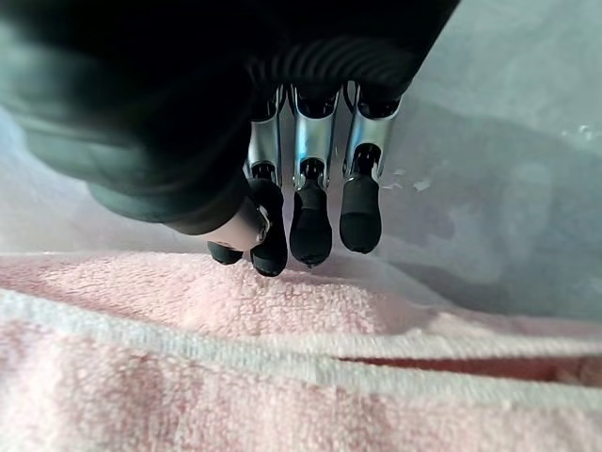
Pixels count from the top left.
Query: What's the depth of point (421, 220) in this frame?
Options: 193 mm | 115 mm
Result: 193 mm
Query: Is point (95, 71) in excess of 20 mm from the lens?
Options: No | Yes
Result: Yes
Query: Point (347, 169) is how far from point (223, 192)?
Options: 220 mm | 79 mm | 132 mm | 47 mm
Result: 79 mm
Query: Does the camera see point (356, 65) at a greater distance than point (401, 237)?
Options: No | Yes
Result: No
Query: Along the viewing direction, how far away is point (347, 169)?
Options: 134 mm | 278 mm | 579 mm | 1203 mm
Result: 134 mm
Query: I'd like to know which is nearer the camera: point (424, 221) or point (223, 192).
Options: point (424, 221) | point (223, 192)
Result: point (223, 192)
